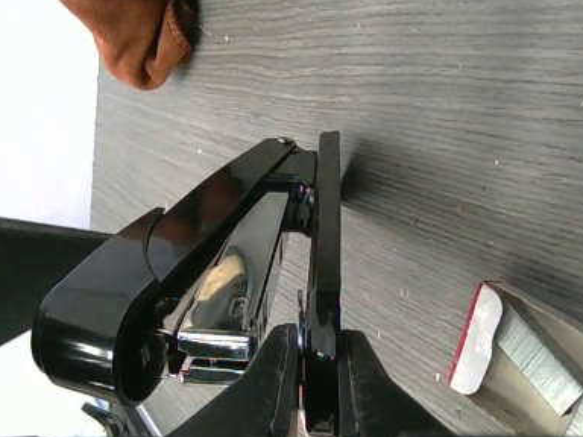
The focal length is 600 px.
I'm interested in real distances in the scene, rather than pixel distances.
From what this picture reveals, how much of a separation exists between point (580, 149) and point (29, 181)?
599 millimetres

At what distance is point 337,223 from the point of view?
17.4cm

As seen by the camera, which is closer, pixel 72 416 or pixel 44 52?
pixel 44 52

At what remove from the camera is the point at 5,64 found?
0.61 metres

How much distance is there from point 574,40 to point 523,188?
0.145 feet

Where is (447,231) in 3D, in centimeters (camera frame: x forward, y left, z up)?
(20.7, -5.5, -0.5)

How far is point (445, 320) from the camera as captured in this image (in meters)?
0.21

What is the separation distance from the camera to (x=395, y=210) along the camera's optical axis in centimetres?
23.0

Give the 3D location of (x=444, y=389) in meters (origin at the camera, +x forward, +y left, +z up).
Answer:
(0.205, -0.054, -0.061)

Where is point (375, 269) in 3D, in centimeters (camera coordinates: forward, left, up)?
(23.9, -3.4, -2.1)

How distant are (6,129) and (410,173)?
52.3 cm

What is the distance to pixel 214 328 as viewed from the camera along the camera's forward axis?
0.15m

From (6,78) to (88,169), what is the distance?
0.12 metres

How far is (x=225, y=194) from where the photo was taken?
0.19m

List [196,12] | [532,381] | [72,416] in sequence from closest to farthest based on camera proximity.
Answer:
[532,381] → [196,12] → [72,416]

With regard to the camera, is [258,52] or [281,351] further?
[258,52]

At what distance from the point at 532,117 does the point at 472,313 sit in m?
0.06

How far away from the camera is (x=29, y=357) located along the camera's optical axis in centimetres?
70.8

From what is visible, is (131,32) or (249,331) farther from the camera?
(131,32)

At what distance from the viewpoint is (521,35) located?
184 millimetres

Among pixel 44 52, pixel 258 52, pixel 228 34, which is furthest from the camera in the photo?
pixel 44 52

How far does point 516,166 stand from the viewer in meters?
0.18

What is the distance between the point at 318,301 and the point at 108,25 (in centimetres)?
28.8
